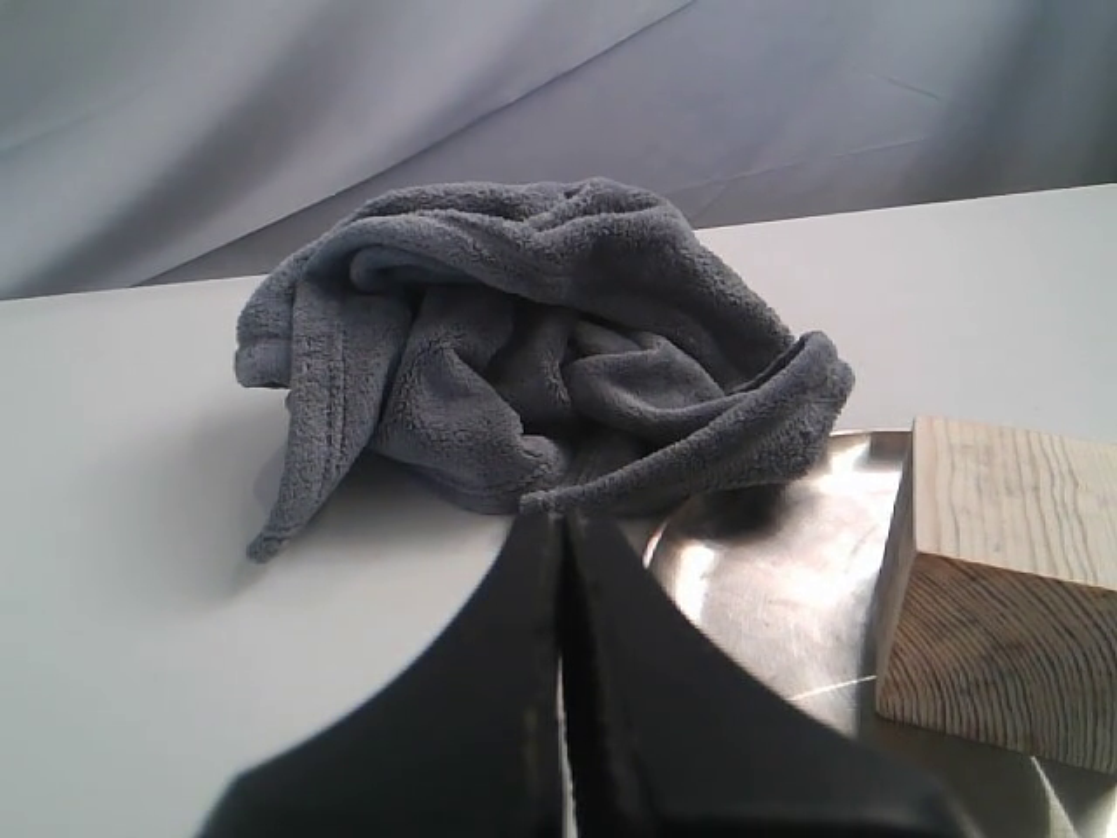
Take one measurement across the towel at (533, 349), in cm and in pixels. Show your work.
Physical size ≈ 28.2 cm
Endpoints: (244, 385), (779, 320)
Apparent size = sqrt((779 - 244)^2 + (385 - 320)^2) = 539 px
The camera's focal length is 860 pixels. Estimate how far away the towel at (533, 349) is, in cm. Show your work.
Distance = focal length * physical size / apparent size = 860 * 28.2 / 539 = 45.0 cm
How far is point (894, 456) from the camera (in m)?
0.426
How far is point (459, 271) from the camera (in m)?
0.427
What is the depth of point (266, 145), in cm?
103.6
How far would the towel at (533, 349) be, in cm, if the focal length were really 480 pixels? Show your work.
Distance = focal length * physical size / apparent size = 480 * 28.2 / 539 = 25.1 cm
